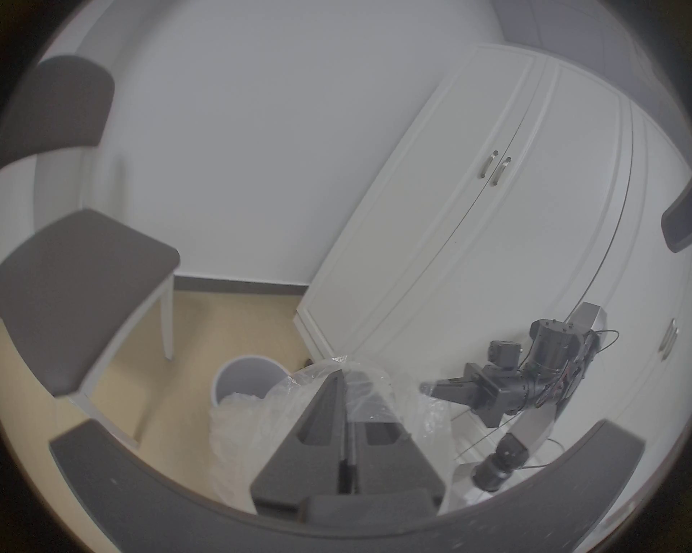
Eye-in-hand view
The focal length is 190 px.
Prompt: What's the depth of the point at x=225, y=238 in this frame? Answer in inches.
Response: ~28.0 in

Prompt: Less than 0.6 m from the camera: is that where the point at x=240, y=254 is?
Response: nope

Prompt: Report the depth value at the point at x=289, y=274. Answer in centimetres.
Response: ~107.3 cm

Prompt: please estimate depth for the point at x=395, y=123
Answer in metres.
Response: ~0.765 m

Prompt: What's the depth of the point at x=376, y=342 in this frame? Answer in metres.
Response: ~0.644 m

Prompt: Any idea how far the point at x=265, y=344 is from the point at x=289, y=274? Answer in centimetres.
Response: ~43.1 cm

